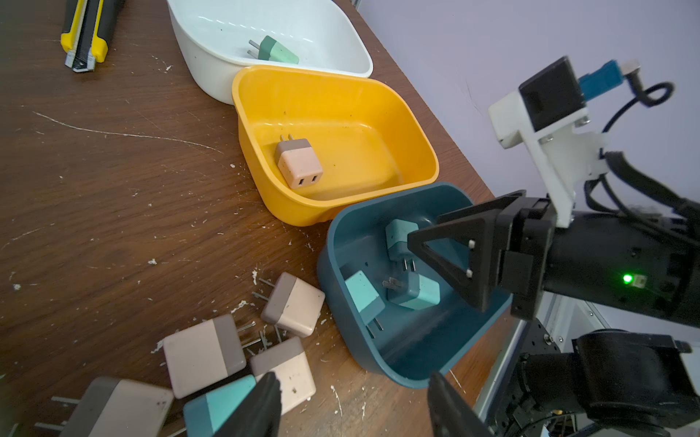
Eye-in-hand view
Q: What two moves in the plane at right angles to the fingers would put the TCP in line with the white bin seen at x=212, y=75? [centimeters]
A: 14.7 cm to the left, 11.4 cm up
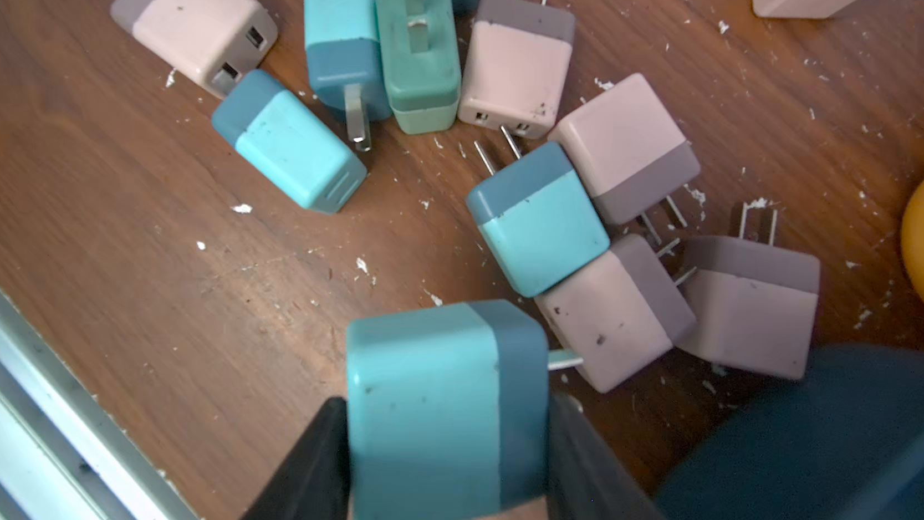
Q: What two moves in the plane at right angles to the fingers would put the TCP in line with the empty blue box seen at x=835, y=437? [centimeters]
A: 12.4 cm to the right, 2.4 cm down
